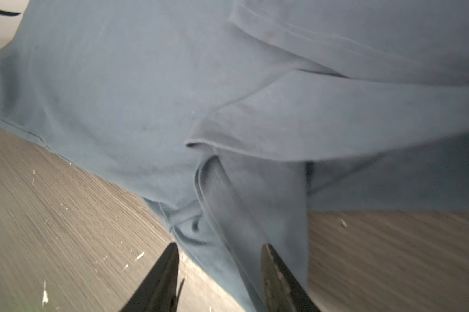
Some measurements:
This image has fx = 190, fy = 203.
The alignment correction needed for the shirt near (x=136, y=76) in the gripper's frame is 3.3 inches left and 2.3 inches up.
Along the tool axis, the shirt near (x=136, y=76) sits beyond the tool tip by 5.5 inches.
